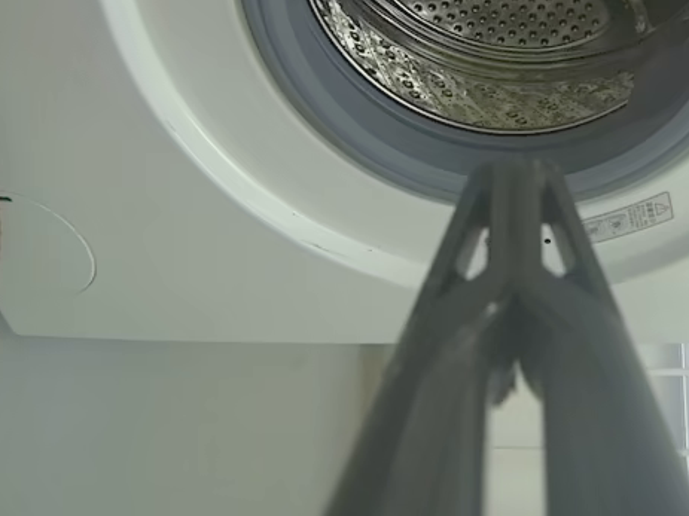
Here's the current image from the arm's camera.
Prompt: Pixel (268, 403) vs pixel (34, 195): is the first one nearer the camera? Answer yes or no.
Response: no

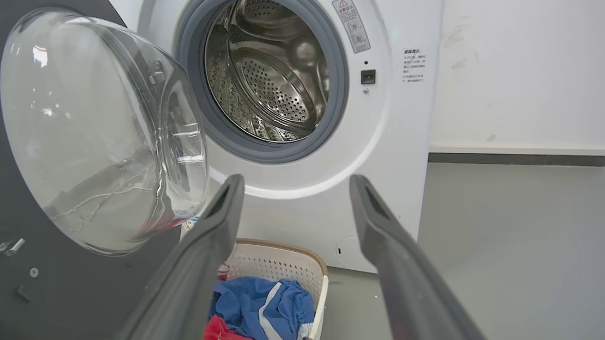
Prompt: Pixel (317, 66) vs pixel (509, 277): is the first one nearer the camera? Answer yes or no.
Response: no

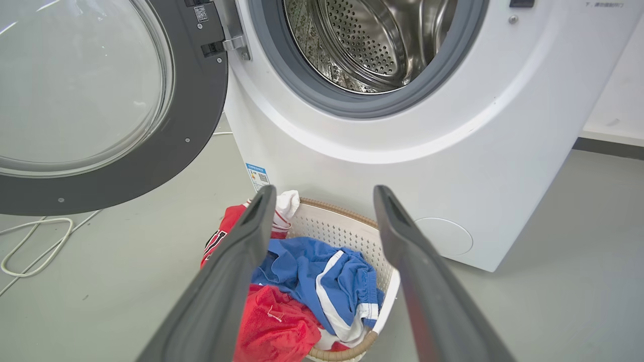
Prompt: Pixel (323, 44) vs pixel (574, 274): is the first one nearer the camera? Answer yes or no.
Response: no

